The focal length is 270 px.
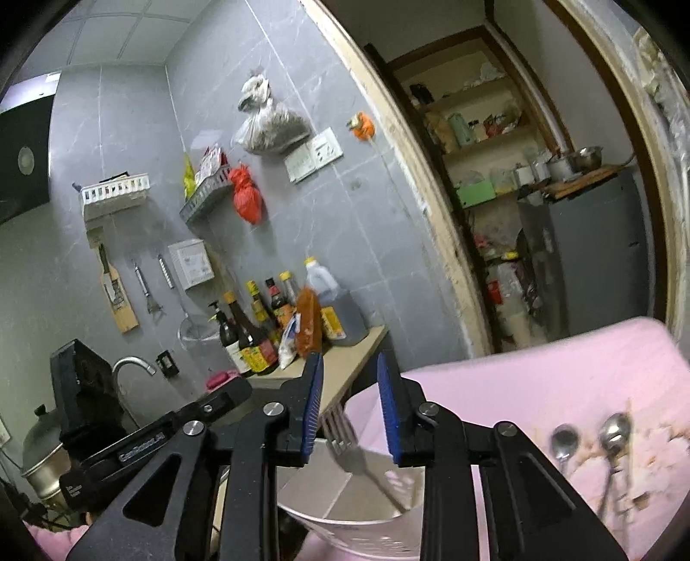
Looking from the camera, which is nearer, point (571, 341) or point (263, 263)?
point (571, 341)

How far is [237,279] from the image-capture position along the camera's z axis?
3.109 ft

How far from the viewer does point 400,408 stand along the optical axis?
0.08 metres

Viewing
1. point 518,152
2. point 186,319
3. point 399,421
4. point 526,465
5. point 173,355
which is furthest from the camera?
point 518,152

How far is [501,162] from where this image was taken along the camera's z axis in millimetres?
1447

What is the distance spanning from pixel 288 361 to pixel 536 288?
4.636 ft

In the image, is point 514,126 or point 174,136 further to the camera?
point 514,126

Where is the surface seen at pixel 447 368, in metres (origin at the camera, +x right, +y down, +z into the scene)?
(0.153, 0.118, 0.373)

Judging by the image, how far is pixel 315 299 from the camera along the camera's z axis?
67.7cm

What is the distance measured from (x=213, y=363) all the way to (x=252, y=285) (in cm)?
30.5

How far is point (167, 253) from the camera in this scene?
29.67 inches

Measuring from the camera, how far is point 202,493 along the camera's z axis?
1.92 inches

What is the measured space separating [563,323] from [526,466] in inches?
48.18

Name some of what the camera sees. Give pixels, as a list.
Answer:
- fork (345, 436)
- white holder (367, 531)
- white panel ceiling (129, 39)

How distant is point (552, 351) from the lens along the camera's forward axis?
0.29 m

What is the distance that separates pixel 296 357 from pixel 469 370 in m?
0.55

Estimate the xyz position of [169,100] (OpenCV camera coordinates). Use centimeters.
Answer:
(-82.9, -89.0, 78.2)

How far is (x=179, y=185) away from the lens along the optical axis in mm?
825
